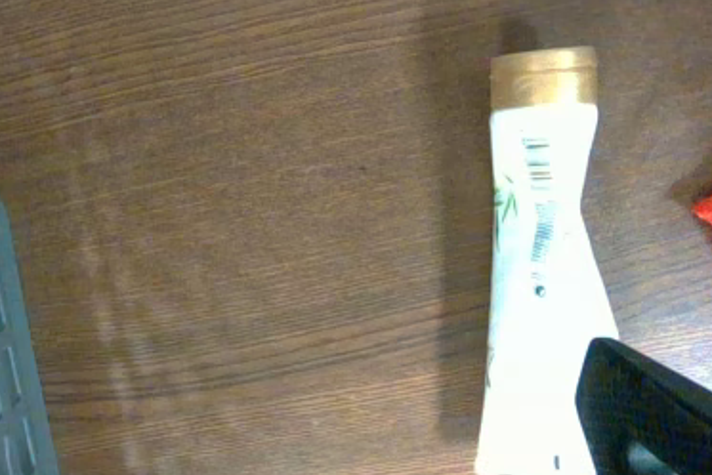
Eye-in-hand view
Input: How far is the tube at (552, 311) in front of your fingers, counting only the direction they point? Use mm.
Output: 163 millimeters.
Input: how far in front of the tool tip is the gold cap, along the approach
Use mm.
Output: 208 millimeters.
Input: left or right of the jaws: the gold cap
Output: Right.
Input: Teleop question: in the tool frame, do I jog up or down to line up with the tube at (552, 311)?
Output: Down.
